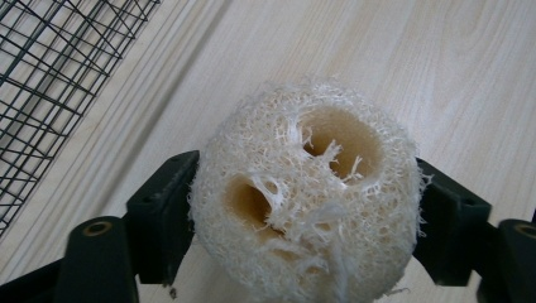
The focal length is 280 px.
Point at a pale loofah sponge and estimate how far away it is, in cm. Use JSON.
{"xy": [307, 186], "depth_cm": 6.8}
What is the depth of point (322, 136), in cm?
7.9
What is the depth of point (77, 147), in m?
0.149
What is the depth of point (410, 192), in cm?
7.0
